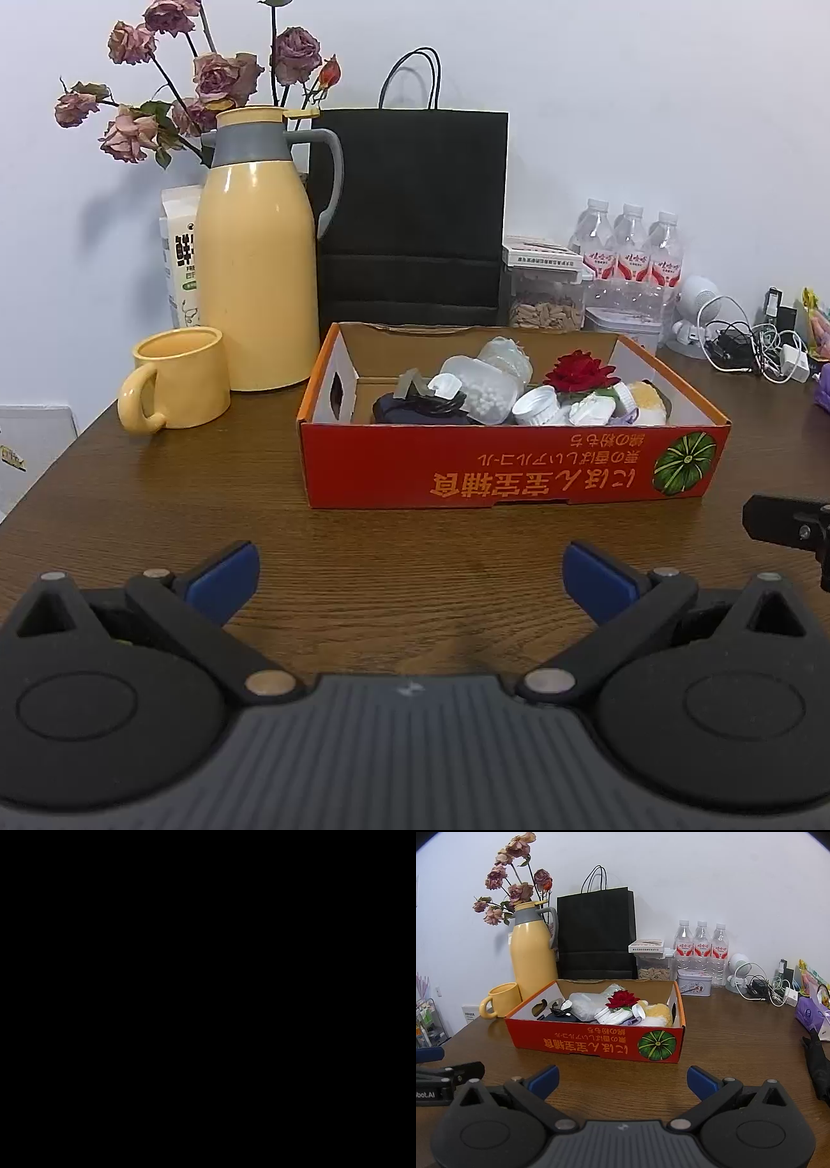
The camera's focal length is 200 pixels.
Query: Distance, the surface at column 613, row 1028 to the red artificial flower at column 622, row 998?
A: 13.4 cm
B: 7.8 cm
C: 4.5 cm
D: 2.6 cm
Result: B
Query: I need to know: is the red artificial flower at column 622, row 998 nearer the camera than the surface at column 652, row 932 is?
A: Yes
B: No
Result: A
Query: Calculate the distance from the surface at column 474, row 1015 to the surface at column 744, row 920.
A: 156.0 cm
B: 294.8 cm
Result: A
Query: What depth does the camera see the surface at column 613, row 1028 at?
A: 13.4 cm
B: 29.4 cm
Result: B
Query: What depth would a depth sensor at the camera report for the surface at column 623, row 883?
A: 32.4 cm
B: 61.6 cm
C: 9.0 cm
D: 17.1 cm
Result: B
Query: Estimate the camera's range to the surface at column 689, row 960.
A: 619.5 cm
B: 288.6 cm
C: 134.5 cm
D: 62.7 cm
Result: D
